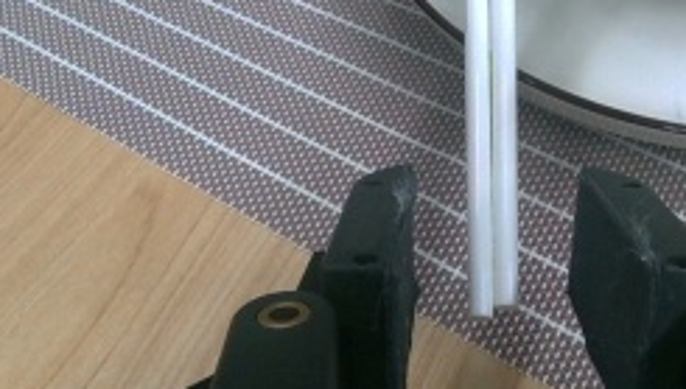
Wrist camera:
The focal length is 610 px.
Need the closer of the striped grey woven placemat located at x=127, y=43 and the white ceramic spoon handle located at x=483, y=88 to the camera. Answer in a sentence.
In this photo, of the striped grey woven placemat located at x=127, y=43 and the white ceramic spoon handle located at x=483, y=88, the one closer to the camera is the white ceramic spoon handle.
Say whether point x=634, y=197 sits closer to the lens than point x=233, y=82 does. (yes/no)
yes
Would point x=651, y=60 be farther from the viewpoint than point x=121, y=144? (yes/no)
no
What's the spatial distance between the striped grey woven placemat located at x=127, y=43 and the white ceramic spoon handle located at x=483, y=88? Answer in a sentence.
The vector from the striped grey woven placemat located at x=127, y=43 to the white ceramic spoon handle located at x=483, y=88 has a length of 12.5 centimeters.
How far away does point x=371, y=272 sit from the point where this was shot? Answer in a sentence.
As far as I can tell, point x=371, y=272 is 7.3 centimeters from the camera.
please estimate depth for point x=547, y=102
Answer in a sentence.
The range from the camera to point x=547, y=102 is 11.6 centimeters.
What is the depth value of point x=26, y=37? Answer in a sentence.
The scene depth at point x=26, y=37 is 20.0 centimeters.
